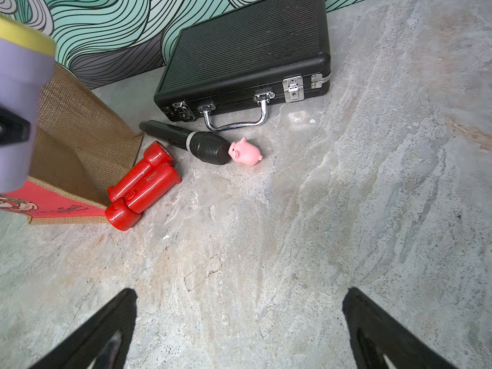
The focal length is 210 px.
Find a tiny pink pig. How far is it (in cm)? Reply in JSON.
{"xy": [245, 153], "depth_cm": 29.8}
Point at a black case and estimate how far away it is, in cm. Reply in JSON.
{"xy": [245, 53], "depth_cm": 34.5}
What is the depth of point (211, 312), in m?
0.247
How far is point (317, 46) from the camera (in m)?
0.292
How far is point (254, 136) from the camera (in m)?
0.342
